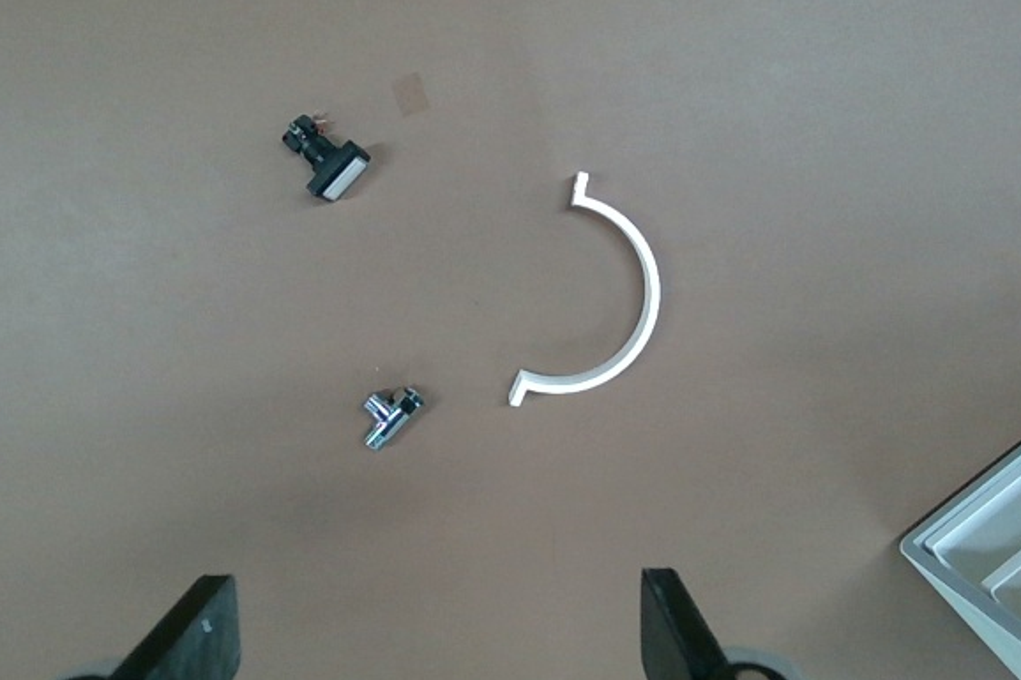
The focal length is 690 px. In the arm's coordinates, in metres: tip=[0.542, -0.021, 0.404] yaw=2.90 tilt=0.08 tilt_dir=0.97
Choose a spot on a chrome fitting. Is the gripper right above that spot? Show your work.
Chrome fitting: at (391, 415)
Spot straight below the gripper: (488, 322)
Gap right in the picture ~ -0.080 m
Gap up in the picture ~ -0.072 m
Picture right, in the arm's axes = (cos(yaw), sin(yaw)) = (cos(2.90), sin(2.90)) = (-0.971, 0.239)
Picture up, in the arm's axes = (-sin(yaw), cos(yaw)) = (-0.239, -0.971)
Move = gap right * picture right + gap up * picture up = -0.080 * (-0.971, 0.239) + (-0.072) * (-0.239, -0.971) = (0.095, 0.051) m
Target = tip + move = (0.542, -0.021) + (0.095, 0.051) = (0.637, 0.030) m
Length of the move = sqrt(0.095**2 + 0.051**2) = 0.108 m
Lined up (within 0.02 m)? 0.108 >= 0.02, so no
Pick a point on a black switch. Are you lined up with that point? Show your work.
Black switch: at (325, 159)
Spot straight below the gripper: (488, 322)
Gap right in the picture ~ -0.122 m
Gap up in the picture ~ 0.133 m
Picture right, in the arm's axes = (cos(yaw), sin(yaw)) = (cos(2.90), sin(2.90)) = (-0.971, 0.239)
Picture up, in the arm's axes = (-sin(yaw), cos(yaw)) = (-0.239, -0.971)
Move = gap right * picture right + gap up * picture up = -0.122 * (-0.971, 0.239) + 0.133 * (-0.239, -0.971) = (0.087, -0.158) m
Target = tip + move = (0.542, -0.021) + (0.087, -0.158) = (0.629, -0.179) m
Length of the move = sqrt(0.087**2 + (-0.158)**2) = 0.180 m
Lined up (within 0.02 m)? 0.180 >= 0.02, so no
